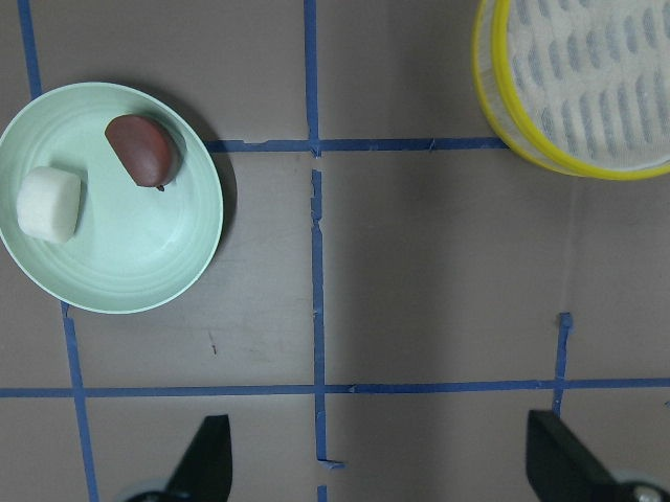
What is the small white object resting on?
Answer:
A pale green plate
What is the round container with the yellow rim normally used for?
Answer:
Holding things
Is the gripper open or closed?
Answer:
Open
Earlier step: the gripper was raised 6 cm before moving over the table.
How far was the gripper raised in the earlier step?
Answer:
6 cm
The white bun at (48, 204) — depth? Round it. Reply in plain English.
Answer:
In camera coordinates, the white bun at (48, 204) has a depth of 40 centimeters.
